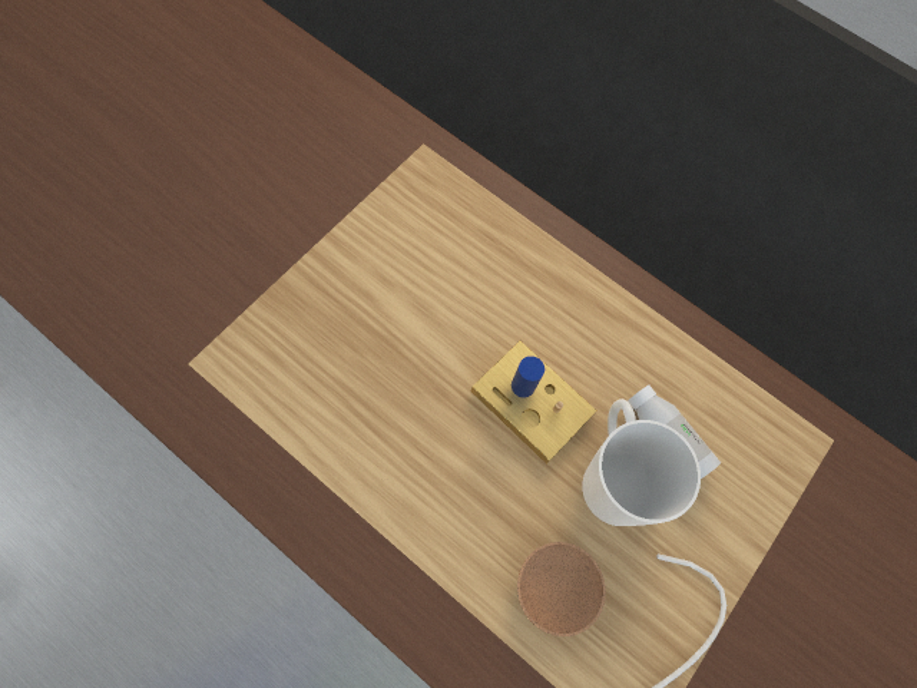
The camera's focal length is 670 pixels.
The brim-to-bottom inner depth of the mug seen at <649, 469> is 10.5 centimeters.
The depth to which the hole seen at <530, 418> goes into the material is 0.7 centimeters.
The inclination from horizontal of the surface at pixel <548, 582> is 0°.
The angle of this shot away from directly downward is 22°.
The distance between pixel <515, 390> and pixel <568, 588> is 21.3 centimeters.
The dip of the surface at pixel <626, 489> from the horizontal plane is 0°.
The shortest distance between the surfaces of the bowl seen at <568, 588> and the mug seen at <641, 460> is 4.0 centimeters.
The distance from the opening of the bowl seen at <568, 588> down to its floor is 2.1 centimeters.
